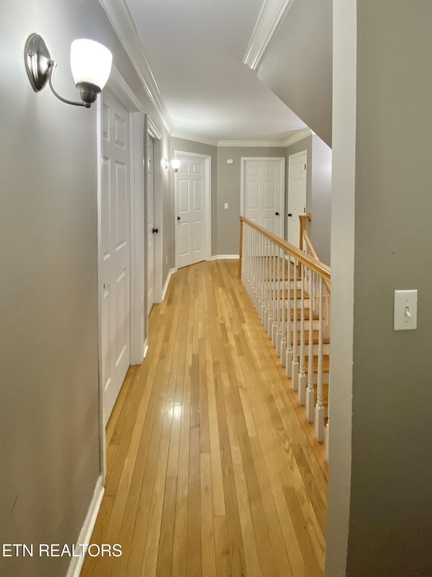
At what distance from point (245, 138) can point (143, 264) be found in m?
5.16

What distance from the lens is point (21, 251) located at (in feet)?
3.38

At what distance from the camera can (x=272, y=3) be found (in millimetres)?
2312

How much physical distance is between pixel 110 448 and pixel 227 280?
4.40m

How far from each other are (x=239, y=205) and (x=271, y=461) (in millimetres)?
6629

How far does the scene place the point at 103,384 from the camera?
7.21 ft

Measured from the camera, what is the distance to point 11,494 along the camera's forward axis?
0.99m

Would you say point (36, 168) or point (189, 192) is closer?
point (36, 168)

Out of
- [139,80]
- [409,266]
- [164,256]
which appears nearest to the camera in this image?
[409,266]

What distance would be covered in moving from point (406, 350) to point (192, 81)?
3680 millimetres

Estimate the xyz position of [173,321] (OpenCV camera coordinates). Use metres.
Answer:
(-0.46, 0.36, 4.51)

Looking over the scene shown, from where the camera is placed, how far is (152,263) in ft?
16.4

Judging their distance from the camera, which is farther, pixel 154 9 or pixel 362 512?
pixel 154 9

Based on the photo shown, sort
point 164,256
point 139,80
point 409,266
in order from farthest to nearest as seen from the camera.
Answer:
point 164,256 → point 139,80 → point 409,266

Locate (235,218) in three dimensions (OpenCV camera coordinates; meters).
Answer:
(0.39, -1.40, 8.36)

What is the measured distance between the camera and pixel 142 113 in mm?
3174

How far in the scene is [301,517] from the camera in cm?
182

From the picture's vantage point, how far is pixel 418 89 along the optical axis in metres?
1.02

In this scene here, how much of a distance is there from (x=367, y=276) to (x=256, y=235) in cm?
415

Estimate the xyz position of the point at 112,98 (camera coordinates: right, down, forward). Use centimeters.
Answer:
(-63, -116, 254)

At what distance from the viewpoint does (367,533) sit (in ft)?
3.75

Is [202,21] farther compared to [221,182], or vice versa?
[221,182]

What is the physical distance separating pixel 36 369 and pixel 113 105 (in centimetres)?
198
